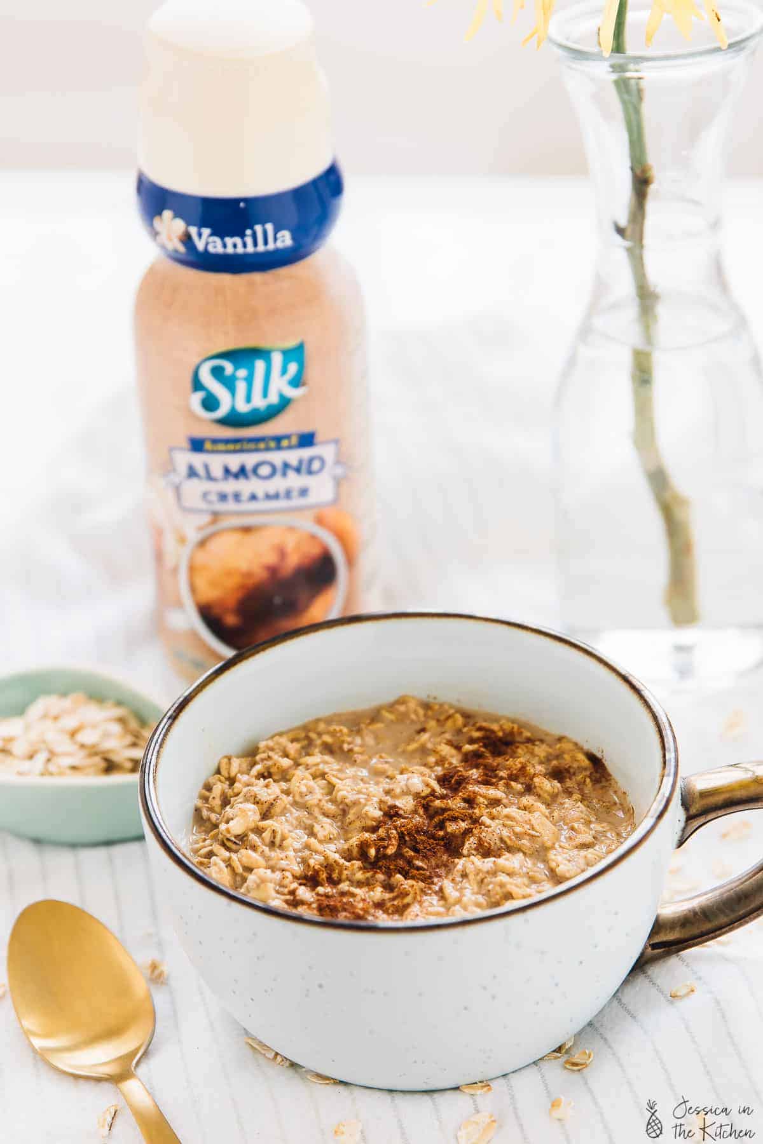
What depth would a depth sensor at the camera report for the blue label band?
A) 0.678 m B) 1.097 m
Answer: A)
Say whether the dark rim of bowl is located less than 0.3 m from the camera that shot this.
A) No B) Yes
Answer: A)
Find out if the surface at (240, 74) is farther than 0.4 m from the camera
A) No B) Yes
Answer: B)
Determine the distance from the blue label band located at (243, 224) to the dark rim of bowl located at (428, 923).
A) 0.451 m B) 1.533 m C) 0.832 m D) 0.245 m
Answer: D)
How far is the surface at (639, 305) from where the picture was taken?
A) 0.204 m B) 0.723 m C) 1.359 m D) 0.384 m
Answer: B)
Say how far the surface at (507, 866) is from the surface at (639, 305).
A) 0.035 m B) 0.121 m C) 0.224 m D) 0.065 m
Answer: C)
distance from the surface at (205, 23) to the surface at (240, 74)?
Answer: 0.019 m.
